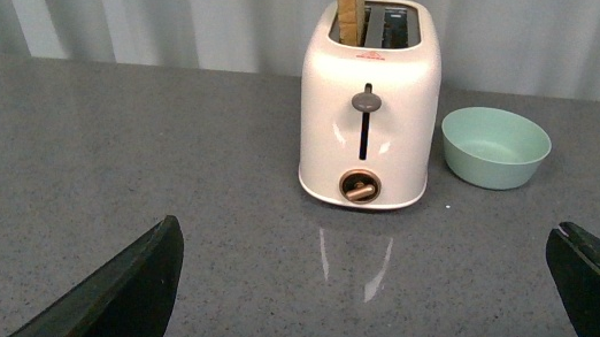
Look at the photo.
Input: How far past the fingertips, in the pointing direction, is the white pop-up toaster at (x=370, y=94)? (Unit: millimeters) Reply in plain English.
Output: 259 millimetres in the pointing direction.
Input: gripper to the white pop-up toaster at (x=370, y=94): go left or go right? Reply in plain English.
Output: Looks like right.
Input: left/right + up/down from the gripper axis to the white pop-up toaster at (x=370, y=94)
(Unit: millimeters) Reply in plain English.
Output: The gripper should go 32 millimetres right and 84 millimetres down.
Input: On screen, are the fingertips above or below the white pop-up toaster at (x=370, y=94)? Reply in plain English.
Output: The fingertips appear below the white pop-up toaster at (x=370, y=94) in the picture.
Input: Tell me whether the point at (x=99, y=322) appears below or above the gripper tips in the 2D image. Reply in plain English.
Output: In the 2D image, the point at (x=99, y=322) is below the gripper tips.
